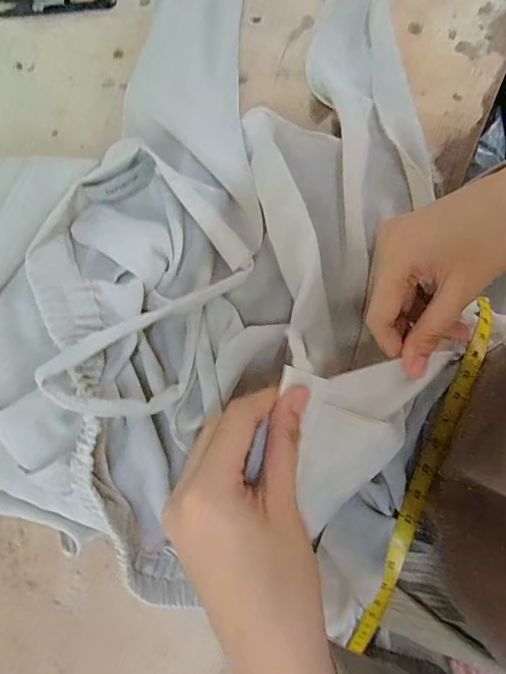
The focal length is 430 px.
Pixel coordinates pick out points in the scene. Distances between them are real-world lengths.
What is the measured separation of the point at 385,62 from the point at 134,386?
0.311 metres

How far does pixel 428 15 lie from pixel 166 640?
1.651 feet

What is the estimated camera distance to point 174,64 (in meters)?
0.331

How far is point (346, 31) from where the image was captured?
0.344 meters

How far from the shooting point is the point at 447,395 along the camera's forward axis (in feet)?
1.353

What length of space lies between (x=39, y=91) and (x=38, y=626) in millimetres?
386

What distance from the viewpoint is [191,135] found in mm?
316

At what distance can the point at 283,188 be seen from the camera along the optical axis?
11.89 inches

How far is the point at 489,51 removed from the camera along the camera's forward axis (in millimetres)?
340

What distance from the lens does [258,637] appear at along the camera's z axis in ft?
0.553

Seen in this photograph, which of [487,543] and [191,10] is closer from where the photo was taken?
[191,10]

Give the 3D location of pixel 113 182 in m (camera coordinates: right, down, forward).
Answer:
(-0.086, -0.097, 0.274)

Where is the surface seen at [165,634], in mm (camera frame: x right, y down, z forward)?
(-55, 191, 286)

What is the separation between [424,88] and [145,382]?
309 millimetres

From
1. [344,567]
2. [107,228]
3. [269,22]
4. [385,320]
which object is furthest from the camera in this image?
[344,567]

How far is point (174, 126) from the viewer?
320 mm

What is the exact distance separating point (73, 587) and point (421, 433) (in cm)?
31.2

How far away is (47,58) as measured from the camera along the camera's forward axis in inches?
13.96

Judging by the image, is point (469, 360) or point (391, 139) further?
point (469, 360)

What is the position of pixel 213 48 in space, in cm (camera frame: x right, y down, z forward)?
(-3.0, -22.8, 34.1)

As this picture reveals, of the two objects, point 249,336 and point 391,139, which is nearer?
point 249,336

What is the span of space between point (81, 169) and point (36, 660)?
32.1 cm

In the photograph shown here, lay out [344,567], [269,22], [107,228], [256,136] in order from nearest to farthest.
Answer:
[107,228], [256,136], [269,22], [344,567]
